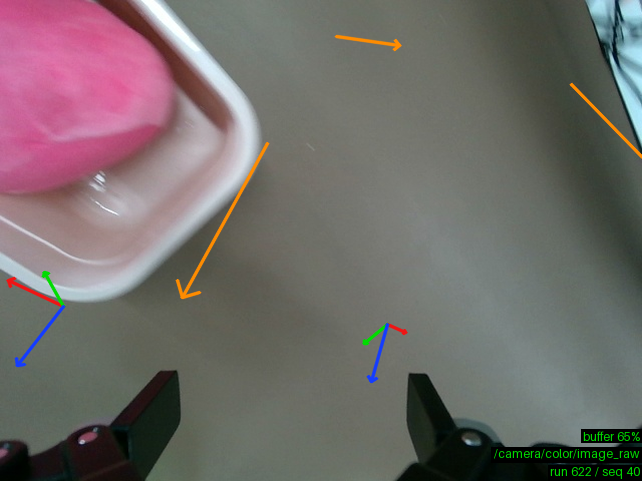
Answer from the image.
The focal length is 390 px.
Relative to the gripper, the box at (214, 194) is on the left.
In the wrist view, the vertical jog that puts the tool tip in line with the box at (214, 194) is 80 mm up.
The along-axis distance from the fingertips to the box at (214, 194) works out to 193 mm.
